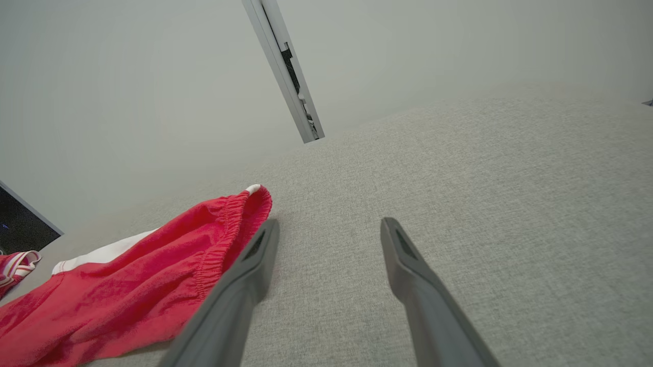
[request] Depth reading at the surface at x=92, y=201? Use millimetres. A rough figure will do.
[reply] 811
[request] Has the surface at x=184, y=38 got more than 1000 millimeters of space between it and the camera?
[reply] No
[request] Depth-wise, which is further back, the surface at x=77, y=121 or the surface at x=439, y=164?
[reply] surface at x=77, y=121
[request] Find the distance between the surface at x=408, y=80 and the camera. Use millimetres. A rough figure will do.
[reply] 644
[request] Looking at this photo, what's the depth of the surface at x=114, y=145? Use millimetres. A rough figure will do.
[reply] 709
